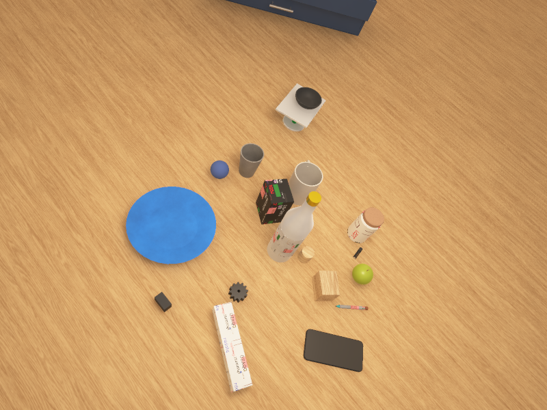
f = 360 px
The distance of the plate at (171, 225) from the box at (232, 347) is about 36.9 cm.
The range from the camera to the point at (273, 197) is 98.1 cm.
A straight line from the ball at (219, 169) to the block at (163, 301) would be 41.0 cm long.
